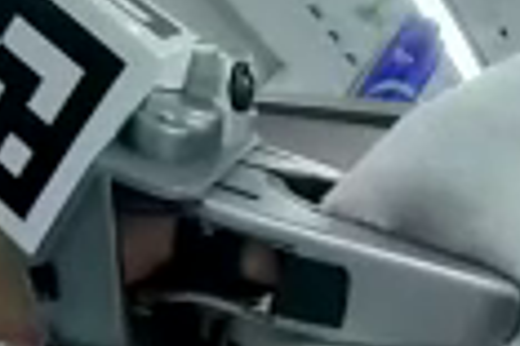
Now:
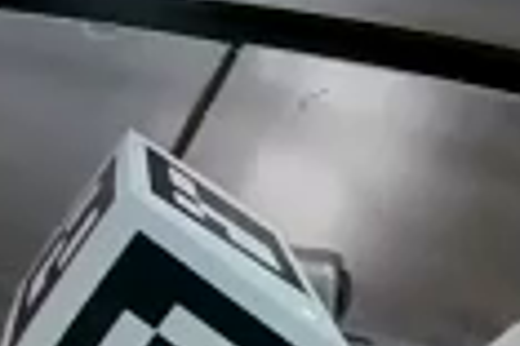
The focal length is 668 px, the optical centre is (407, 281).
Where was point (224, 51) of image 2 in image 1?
hidden
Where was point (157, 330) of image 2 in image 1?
moved
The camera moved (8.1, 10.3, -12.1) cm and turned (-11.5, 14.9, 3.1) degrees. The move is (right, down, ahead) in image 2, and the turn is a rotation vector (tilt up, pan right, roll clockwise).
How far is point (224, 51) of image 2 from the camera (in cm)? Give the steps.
Same point in image 1: hidden, so can't triangulate
Depth ≈ 42.3 cm
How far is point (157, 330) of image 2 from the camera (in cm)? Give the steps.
Same point in image 1: it moved, so can't triangulate
Depth ≈ 14.7 cm
